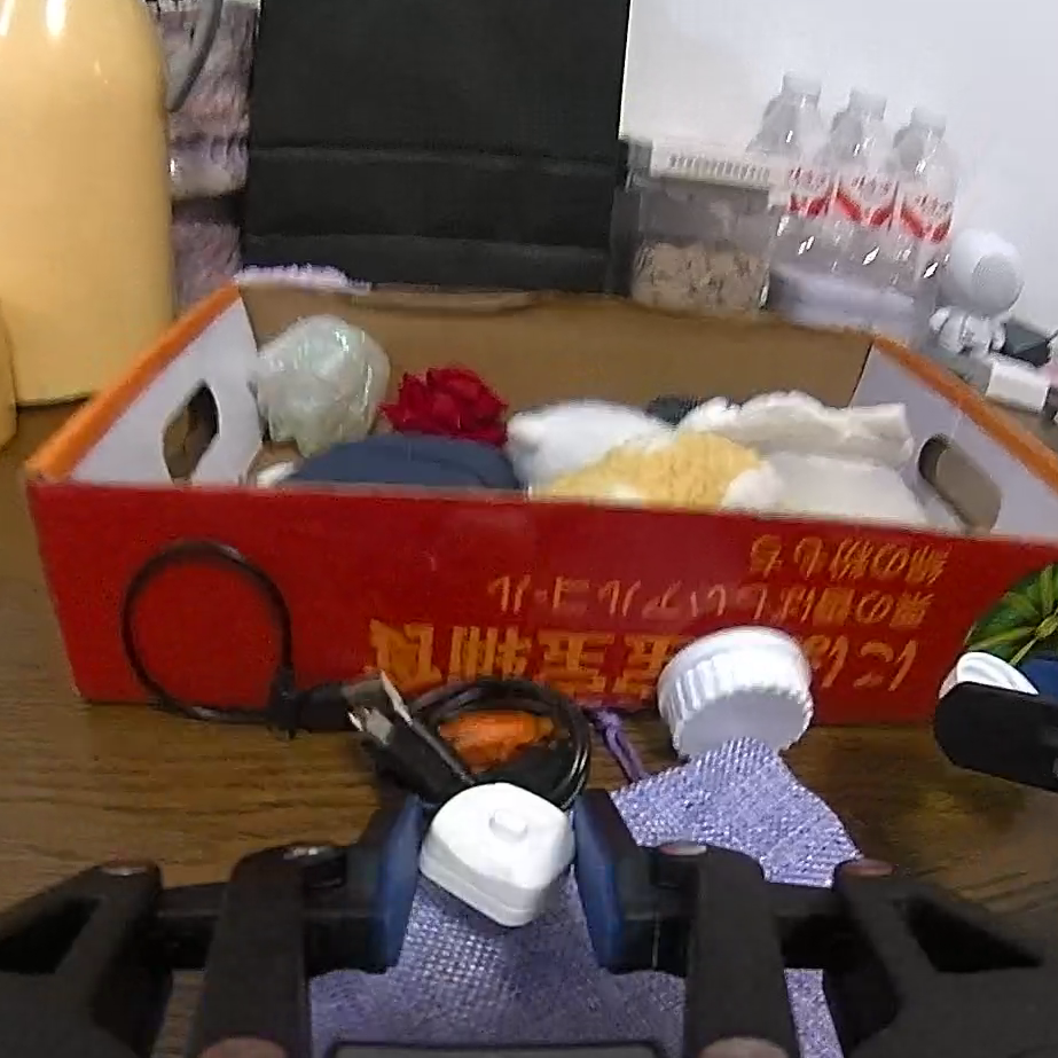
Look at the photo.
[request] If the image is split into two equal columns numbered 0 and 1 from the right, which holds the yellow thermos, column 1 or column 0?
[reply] column 1
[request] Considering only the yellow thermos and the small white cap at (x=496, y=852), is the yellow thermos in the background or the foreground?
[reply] the background
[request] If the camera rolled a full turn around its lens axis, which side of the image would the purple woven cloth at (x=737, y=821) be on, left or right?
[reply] right
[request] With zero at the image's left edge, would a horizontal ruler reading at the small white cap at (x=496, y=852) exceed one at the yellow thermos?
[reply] yes
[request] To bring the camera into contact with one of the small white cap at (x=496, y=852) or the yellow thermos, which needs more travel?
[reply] the yellow thermos
